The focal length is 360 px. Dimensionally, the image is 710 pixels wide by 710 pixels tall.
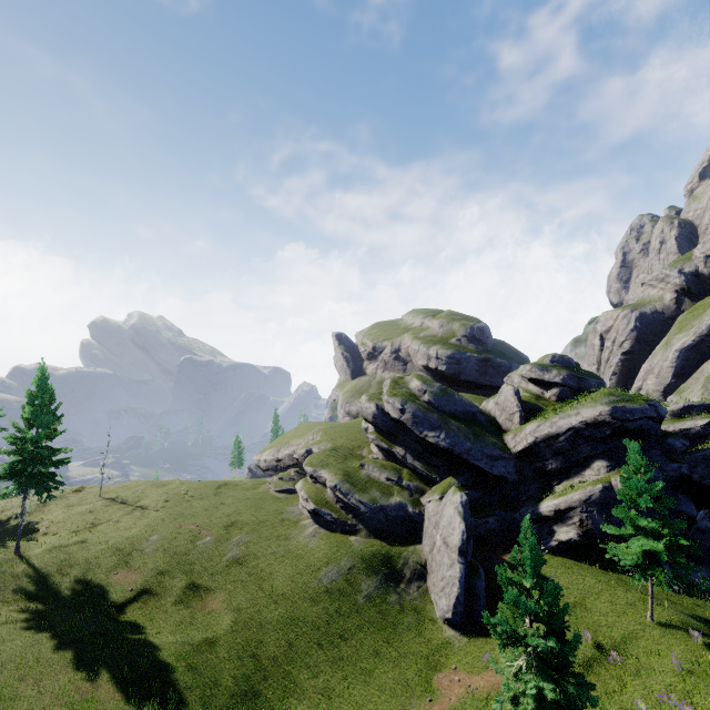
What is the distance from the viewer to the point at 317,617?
25.9 m

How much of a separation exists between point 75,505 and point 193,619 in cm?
2796

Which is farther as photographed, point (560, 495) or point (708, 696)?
point (560, 495)

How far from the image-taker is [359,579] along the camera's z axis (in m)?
29.0

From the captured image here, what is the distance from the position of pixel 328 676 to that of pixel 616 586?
2016 cm

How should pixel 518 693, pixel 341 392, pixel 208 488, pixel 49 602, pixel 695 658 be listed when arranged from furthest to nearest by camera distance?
pixel 341 392
pixel 208 488
pixel 49 602
pixel 695 658
pixel 518 693

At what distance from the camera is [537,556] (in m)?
14.2

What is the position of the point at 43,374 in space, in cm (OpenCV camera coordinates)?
(-2565, 160, 2927)

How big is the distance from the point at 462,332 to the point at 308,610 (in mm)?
49843

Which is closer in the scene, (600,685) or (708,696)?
(708,696)

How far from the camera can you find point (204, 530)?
35219 mm

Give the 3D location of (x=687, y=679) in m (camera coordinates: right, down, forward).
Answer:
(16.44, 16.05, 17.56)

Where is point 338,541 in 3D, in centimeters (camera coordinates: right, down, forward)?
(-148, 1724, 3275)

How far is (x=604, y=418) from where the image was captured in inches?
1093

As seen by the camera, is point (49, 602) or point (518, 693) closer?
point (518, 693)

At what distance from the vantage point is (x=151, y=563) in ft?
97.7

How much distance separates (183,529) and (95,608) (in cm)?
1108

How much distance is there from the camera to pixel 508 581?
597 inches

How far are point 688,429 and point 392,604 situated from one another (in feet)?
95.5

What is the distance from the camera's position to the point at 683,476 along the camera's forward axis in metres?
26.8

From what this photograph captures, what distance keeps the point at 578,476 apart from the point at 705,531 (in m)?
10.2

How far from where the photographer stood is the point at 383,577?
97.2 feet

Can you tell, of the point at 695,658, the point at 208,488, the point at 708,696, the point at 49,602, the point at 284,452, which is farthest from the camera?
the point at 284,452
